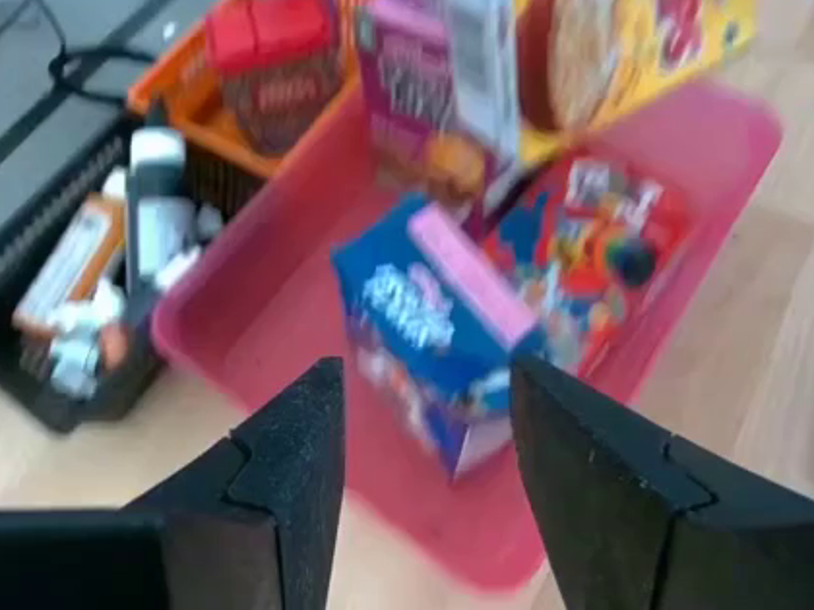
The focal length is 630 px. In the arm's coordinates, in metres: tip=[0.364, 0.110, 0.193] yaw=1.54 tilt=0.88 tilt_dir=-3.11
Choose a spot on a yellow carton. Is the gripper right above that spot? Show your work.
Yellow carton: pixel (586, 28)
Spot straight below the gripper: (422, 534)
Error right in the image ≈ 0.057 m
Error up in the image ≈ 0.126 m
Image right, in the arm's axes = (cos(yaw), sin(yaw)) = (cos(1.54), sin(1.54)) = (0.031, 1.000)
Image up, in the arm's axes = (-sin(yaw), cos(yaw)) = (-1.000, 0.031)
Move = error right * image right + error up * image up = 0.057 * (0.031, 1.000) + 0.126 * (-1.000, 0.031) = (-0.124, 0.061) m
Goal = tip + move = (0.364, 0.110) + (-0.124, 0.061) = (0.240, 0.171) m
Distance to move = sqrt((-0.124)^2 + 0.061^2) = 0.138 m
Lined up (within 0.02 m)? 0.138 >= 0.02, so no
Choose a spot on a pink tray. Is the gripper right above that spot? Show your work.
Pink tray: pixel (250, 316)
Spot straight below the gripper: (422, 534)
Error right in the image ≈ -0.085 m
Error up in the image ≈ 0.106 m
Image right, in the arm's axes = (cos(yaw), sin(yaw)) = (cos(1.54), sin(1.54)) = (0.031, 1.000)
Image up, in the arm's axes = (-sin(yaw), cos(yaw)) = (-1.000, 0.031)
Move = error right * image right + error up * image up = -0.085 * (0.031, 1.000) + 0.106 * (-1.000, 0.031) = (-0.109, -0.082) m
Goal = tip + move = (0.364, 0.110) + (-0.109, -0.082) = (0.255, 0.028) m
Distance to move = sqrt((-0.109)^2 + (-0.082)^2) = 0.136 m
Lined up (within 0.02 m)? 0.136 >= 0.02, so no
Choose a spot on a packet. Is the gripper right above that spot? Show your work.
Packet: pixel (440, 320)
Spot straight below the gripper: (422, 534)
Error right in the image ≈ 0.008 m
Error up in the image ≈ 0.048 m
Image right, in the arm's axes = (cos(yaw), sin(yaw)) = (cos(1.54), sin(1.54)) = (0.031, 1.000)
Image up, in the arm's axes = (-sin(yaw), cos(yaw)) = (-1.000, 0.031)
Move = error right * image right + error up * image up = 0.008 * (0.031, 1.000) + 0.048 * (-1.000, 0.031) = (-0.048, 0.009) m
Goal = tip + move = (0.364, 0.110) + (-0.048, 0.009) = (0.316, 0.119) m
Distance to move = sqrt((-0.048)^2 + 0.009^2) = 0.049 m
Lined up (within 0.02 m)? 0.049 >= 0.02, so no
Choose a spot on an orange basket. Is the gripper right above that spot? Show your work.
Orange basket: pixel (181, 78)
Spot straight below the gripper: (422, 534)
Error right in the image ≈ -0.132 m
Error up in the image ≈ 0.244 m
Image right, in the arm's axes = (cos(yaw), sin(yaw)) = (cos(1.54), sin(1.54)) = (0.031, 1.000)
Image up, in the arm's axes = (-sin(yaw), cos(yaw)) = (-1.000, 0.031)
Move = error right * image right + error up * image up = -0.132 * (0.031, 1.000) + 0.244 * (-1.000, 0.031) = (-0.248, -0.124) m
Goal = tip + move = (0.364, 0.110) + (-0.248, -0.124) = (0.116, -0.014) m
Distance to move = sqrt((-0.248)^2 + (-0.124)^2) = 0.277 m
Lined up (within 0.02 m)? 0.277 >= 0.02, so no
